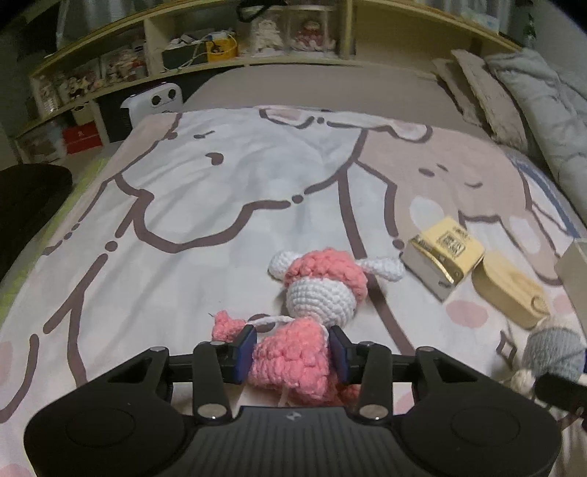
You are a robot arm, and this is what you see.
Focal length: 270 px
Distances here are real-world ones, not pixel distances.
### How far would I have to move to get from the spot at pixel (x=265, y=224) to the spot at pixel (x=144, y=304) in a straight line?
12.6 cm

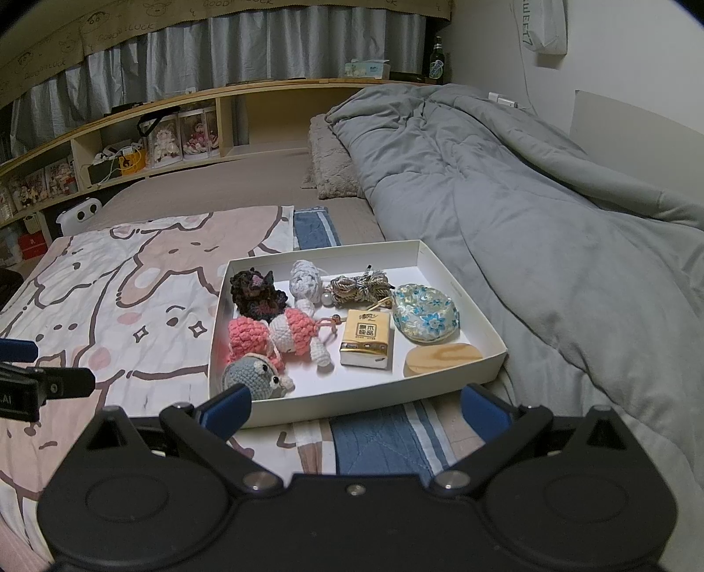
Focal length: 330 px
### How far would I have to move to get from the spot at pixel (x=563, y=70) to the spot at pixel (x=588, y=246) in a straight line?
76.1 cm

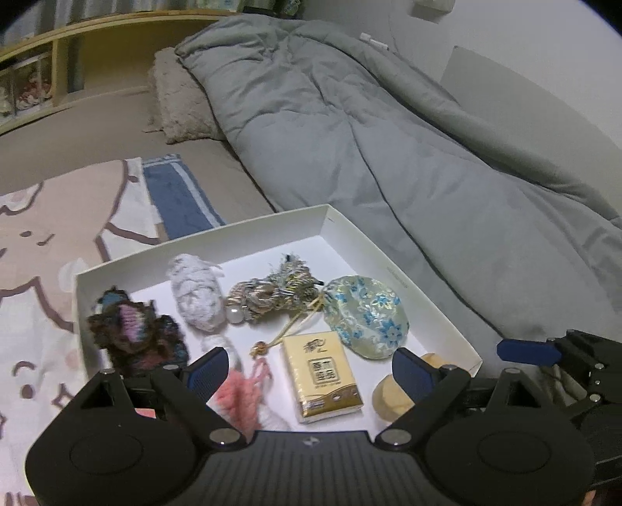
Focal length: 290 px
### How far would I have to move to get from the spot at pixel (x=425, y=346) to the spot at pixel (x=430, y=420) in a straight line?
26.3 cm

